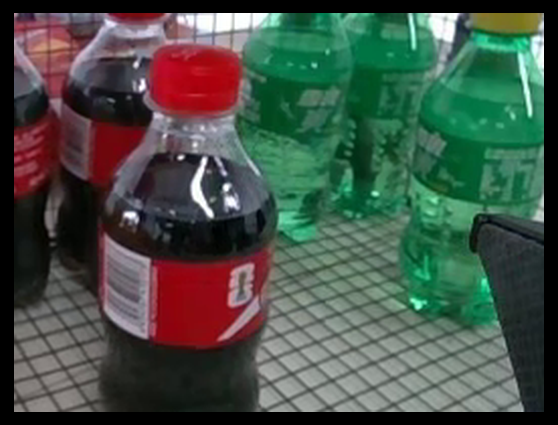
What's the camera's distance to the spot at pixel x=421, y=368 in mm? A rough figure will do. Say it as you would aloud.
three hundred seventy-nine millimetres
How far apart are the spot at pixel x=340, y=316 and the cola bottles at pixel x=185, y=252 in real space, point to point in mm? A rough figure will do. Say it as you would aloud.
one hundred sixty-five millimetres
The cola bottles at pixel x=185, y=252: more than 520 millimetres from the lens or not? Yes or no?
no
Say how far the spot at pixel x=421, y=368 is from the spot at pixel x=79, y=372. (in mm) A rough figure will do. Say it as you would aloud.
one hundred fifty-five millimetres
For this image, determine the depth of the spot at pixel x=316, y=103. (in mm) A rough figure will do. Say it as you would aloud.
four hundred twenty-one millimetres
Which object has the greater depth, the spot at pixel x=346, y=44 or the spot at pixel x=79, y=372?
the spot at pixel x=346, y=44
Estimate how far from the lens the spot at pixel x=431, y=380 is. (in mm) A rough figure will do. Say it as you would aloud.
three hundred seventy-three millimetres
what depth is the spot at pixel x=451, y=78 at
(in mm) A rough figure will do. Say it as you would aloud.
three hundred eighty-two millimetres
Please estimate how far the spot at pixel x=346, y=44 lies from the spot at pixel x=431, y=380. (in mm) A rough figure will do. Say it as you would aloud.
one hundred seventy-five millimetres
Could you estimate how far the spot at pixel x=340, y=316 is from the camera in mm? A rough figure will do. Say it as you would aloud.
four hundred six millimetres
